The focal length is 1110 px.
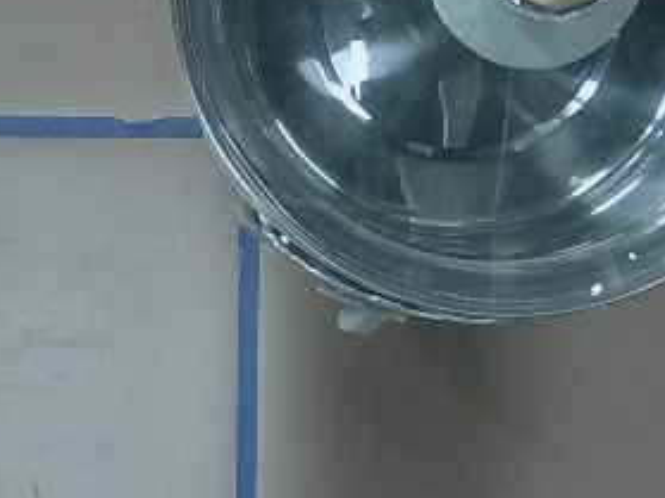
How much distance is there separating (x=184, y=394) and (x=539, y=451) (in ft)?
0.52

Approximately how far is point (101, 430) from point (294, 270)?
4.37 inches

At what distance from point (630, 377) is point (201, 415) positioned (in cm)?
19.0

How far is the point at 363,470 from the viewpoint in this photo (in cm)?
49.3

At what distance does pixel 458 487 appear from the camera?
1.631 feet

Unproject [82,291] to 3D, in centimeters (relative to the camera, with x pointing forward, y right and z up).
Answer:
(47.5, -10.9, -1.9)

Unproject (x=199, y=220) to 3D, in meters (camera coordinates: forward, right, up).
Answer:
(0.477, -0.058, 0.012)

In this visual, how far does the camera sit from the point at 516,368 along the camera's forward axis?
0.49 meters

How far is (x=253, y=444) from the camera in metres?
0.49

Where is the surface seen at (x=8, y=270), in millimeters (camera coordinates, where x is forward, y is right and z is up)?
(472, -141, -9)

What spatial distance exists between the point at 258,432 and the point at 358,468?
47 mm

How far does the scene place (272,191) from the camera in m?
0.38

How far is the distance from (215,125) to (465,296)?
104 millimetres

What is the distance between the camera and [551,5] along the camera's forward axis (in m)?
0.33

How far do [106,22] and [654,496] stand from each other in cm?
31.9

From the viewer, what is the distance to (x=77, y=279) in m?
0.47

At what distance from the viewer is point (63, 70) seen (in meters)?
0.47

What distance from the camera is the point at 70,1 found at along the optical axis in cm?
46.6
